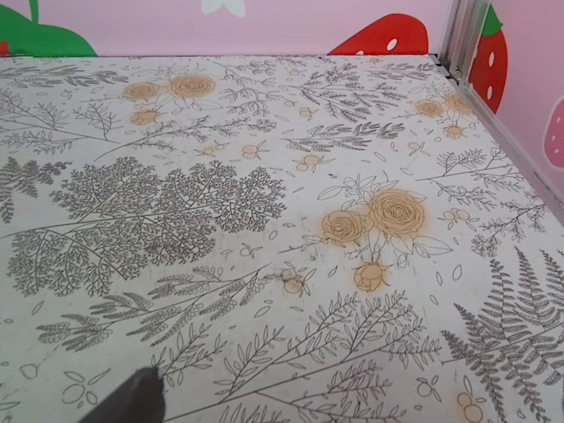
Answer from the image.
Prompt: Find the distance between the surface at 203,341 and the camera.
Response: 22.4 centimeters

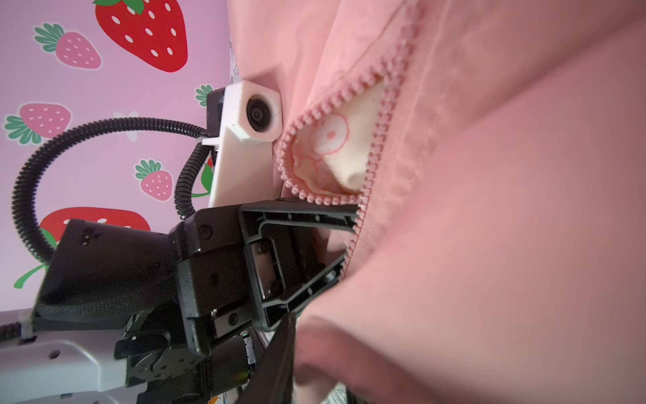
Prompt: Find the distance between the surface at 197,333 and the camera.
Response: 10.9 centimeters

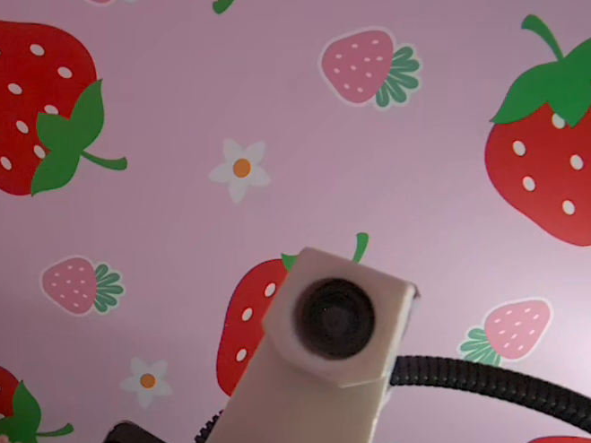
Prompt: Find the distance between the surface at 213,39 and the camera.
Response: 65.9 centimeters

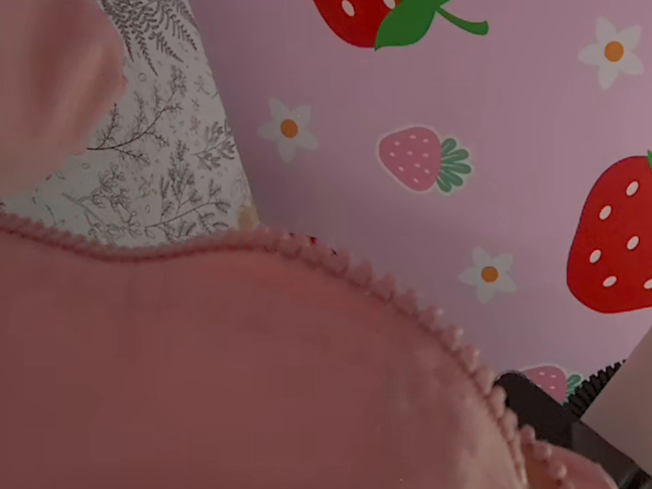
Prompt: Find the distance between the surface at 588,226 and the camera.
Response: 66.3 centimeters

